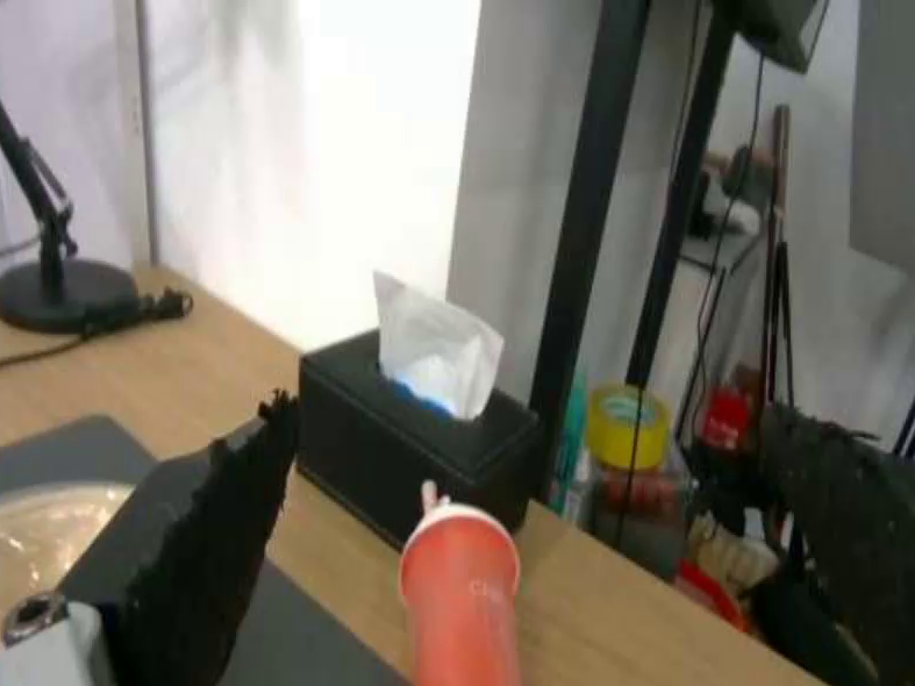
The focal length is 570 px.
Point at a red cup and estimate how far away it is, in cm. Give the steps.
Pixel: (458, 577)
Endpoints: (413, 647), (516, 644)
Apparent span = √((516 − 413)² + (647 − 644)²) = 103 px
Real span ≈ 6.6 cm
Depth = focal length × real span ÷ apparent span = 570 × 6.6 ÷ 103 = 36.5 cm
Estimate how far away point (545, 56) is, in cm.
59.8
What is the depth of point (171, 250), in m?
0.83
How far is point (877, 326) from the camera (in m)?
2.09
